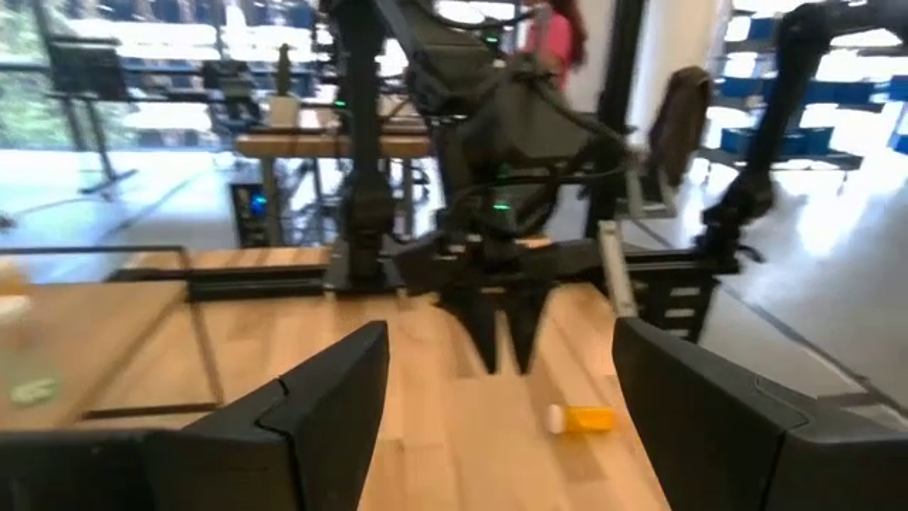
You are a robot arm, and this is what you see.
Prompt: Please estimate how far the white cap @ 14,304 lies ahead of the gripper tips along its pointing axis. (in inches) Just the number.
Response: 5.2

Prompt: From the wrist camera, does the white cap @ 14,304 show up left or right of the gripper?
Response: left

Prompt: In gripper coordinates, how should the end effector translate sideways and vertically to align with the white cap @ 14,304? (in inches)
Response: left 10.2, down 2.2

